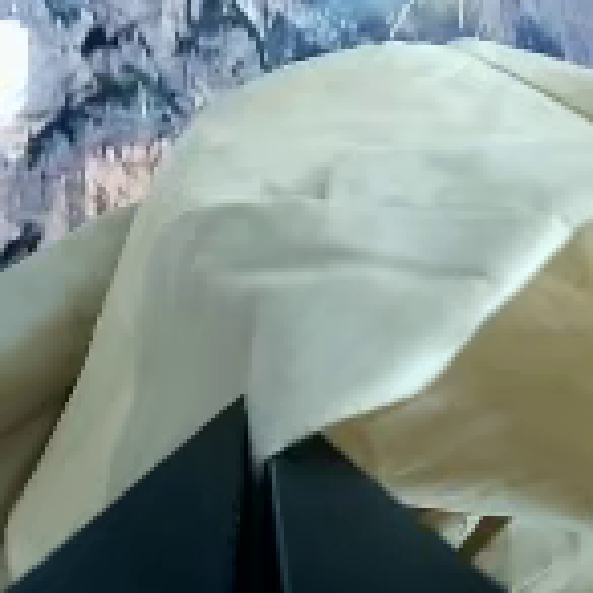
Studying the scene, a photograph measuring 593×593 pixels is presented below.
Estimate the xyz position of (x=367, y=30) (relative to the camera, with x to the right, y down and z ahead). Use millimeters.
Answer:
(33, -122, 450)

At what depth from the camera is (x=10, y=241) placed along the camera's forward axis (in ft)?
0.994

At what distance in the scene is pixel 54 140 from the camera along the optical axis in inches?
12.48

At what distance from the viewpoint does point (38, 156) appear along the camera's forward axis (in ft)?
1.023

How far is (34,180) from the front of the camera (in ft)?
1.019

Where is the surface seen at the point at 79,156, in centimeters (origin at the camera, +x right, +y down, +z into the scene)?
(-7.3, -4.7, 32.5)

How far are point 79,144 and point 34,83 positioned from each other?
0.025m

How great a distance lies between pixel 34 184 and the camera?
1.019 feet

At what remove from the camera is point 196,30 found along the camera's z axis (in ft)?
1.205

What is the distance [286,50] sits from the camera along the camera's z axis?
0.407 m

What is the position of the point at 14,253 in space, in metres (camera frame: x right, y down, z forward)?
(-0.089, -0.014, 0.304)

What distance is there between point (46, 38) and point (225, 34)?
86 mm

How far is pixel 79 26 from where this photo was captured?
1.065ft

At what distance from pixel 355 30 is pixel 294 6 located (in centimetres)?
4.3

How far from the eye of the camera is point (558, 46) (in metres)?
0.587

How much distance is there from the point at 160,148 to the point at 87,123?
33mm
